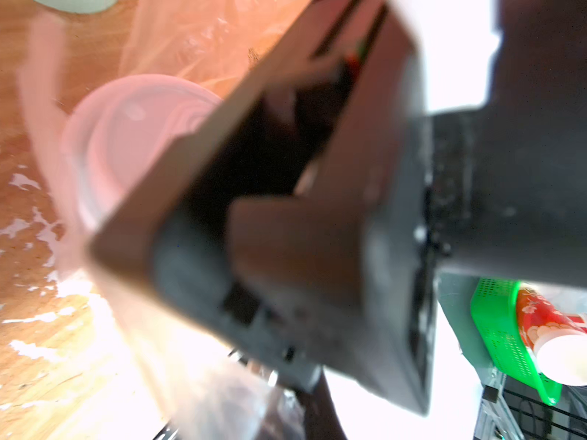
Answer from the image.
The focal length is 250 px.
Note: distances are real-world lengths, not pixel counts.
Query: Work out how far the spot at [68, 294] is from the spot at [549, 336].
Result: Somewhere around 656 mm.
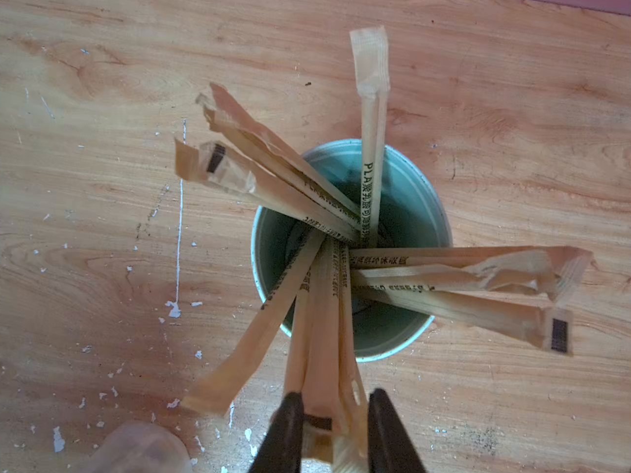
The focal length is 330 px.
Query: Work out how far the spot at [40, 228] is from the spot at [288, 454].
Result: Somewhere around 368 mm.
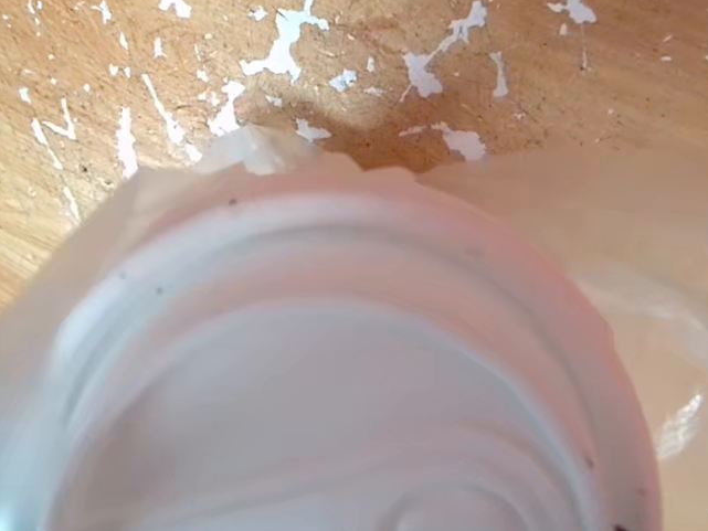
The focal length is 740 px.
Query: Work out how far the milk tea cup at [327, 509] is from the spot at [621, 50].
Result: Somewhere around 196 mm.
